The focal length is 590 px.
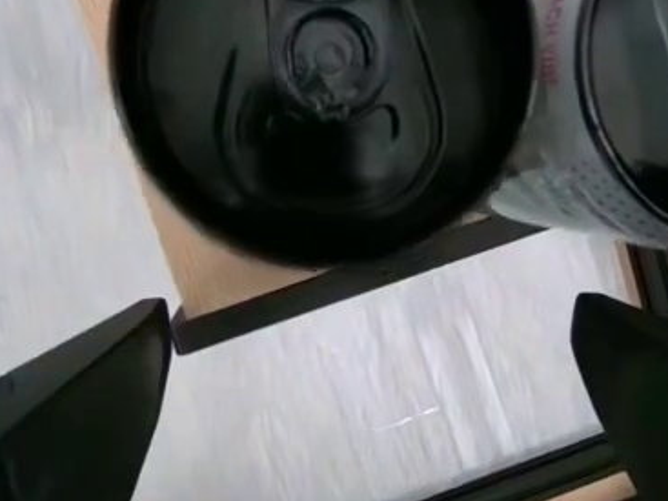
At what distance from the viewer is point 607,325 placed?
0.097m

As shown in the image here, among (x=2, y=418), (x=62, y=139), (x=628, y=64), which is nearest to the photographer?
(x=2, y=418)

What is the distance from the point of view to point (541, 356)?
1.335 ft

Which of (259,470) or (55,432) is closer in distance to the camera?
(55,432)

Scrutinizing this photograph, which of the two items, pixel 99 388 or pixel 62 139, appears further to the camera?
pixel 62 139

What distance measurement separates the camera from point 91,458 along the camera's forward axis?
77 mm

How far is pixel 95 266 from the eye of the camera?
0.364m

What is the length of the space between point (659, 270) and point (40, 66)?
1.352 ft

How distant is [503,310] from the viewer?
0.400m

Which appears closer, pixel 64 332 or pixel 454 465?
pixel 64 332

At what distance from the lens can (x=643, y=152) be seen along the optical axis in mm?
90

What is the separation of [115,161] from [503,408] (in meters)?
0.301

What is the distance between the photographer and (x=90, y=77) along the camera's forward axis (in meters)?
0.349

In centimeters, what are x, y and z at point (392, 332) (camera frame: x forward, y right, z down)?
(39.2, 3.8, 5.3)

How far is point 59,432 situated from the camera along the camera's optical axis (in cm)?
6.8

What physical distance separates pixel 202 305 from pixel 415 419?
22.4 centimetres

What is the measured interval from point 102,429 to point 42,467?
1.4 cm

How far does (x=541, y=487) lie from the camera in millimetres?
408

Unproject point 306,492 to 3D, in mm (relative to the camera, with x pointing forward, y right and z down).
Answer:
(399, -19, 161)

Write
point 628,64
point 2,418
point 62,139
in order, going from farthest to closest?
point 62,139 > point 628,64 > point 2,418

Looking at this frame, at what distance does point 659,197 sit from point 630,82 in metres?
0.018

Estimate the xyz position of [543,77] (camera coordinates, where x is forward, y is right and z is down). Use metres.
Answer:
(0.094, 0.033, -0.028)

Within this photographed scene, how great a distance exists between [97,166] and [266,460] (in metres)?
0.217
